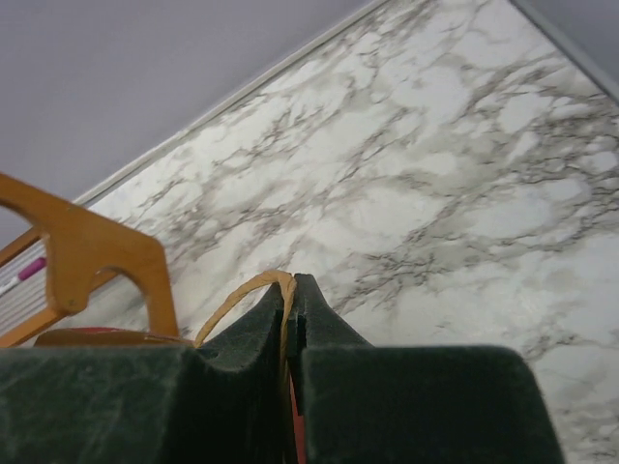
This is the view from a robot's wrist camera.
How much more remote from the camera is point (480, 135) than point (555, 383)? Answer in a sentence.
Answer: Behind point (555, 383), at a greater camera distance, sits point (480, 135), by 104mm.
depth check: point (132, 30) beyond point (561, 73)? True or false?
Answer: true
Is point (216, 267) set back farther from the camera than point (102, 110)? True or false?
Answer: false
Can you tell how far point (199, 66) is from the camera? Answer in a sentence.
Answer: Point (199, 66) appears at a camera distance of 595mm.
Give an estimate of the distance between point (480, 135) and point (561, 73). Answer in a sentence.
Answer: Taking depth into account, point (480, 135) and point (561, 73) are 106mm apart.
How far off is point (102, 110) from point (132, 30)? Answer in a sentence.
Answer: Point (102, 110) lies at a distance from point (132, 30) of about 151mm.
